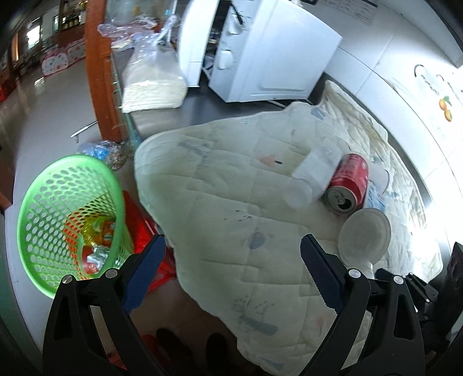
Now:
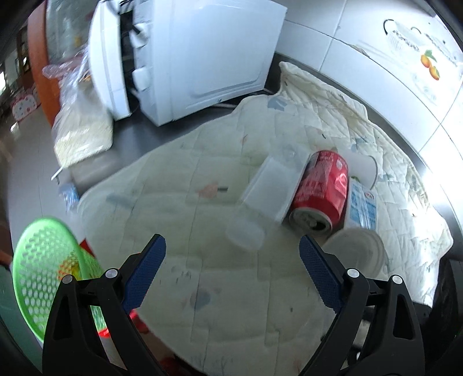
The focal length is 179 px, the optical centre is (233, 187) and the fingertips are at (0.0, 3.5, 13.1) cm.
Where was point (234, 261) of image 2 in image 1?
[283, 216]
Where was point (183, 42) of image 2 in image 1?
[268, 43]
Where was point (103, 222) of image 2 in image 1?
[173, 161]
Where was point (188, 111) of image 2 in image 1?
[251, 98]
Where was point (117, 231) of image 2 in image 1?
[188, 170]
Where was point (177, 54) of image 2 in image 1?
[261, 51]
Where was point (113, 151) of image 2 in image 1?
[176, 111]
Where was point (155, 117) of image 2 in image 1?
[225, 94]
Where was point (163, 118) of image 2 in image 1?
[232, 98]
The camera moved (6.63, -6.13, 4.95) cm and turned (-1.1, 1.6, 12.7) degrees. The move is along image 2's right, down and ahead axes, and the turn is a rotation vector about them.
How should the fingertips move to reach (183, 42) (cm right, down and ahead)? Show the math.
Match in image 1: (268, 43)
Lens distortion: too large to triangulate
Depth by eye: about 17.8 cm
Right of the camera: about -6.8 cm
Down from the camera: about -19.9 cm
Offset = (right, down, depth) - fingertips = (-6.8, -19.9, 17.8) - (0.0, 3.5, 13.1) = (-6.8, -23.4, 4.7) cm
Is that point where the fingertips would close? no
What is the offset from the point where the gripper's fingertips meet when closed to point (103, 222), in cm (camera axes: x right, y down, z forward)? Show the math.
Match in image 1: (173, 161)
Lens distortion: too large to triangulate
Depth by eye: about 17.0 cm
Right of the camera: about -15.6 cm
Down from the camera: about 4.2 cm
Offset = (right, down, depth) - fingertips = (-15.6, 4.2, 17.0) - (0.0, 3.5, 13.1) = (-15.6, 0.7, 3.9) cm
Is that point where the fingertips would close? no
